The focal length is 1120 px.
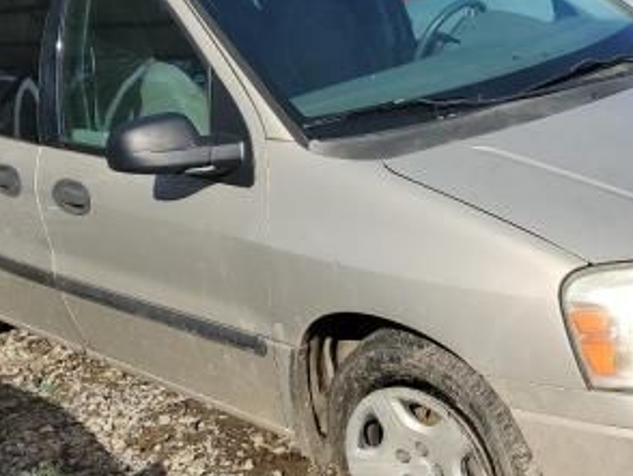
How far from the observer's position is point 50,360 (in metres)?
5.16

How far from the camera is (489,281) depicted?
2599 mm

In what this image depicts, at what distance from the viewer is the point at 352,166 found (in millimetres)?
2953

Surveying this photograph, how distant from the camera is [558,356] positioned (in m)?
2.52

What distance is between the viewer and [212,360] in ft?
11.6

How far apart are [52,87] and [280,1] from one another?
3.04ft

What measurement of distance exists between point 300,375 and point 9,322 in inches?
75.5

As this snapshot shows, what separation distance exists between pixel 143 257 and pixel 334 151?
89 cm

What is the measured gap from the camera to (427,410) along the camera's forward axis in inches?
116

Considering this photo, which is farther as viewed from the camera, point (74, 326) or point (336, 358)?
point (74, 326)

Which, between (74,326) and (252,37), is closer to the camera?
(252,37)

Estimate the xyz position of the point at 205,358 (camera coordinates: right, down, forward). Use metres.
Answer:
(-0.34, 0.38, 3.55)

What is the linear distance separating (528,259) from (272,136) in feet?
3.00

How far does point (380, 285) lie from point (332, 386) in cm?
44

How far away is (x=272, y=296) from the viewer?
3.18 meters

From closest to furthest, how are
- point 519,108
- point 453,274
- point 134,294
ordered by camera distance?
point 453,274 → point 519,108 → point 134,294

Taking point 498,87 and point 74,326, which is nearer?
point 498,87

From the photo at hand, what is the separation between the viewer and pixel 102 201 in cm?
369

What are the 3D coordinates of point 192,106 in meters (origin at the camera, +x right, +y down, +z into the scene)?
(-0.37, -0.40, 3.43)

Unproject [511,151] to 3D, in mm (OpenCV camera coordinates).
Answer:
(507, -224, 2887)

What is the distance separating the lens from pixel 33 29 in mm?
4081

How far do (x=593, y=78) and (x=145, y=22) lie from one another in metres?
1.42

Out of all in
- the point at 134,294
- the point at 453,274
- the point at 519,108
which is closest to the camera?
the point at 453,274
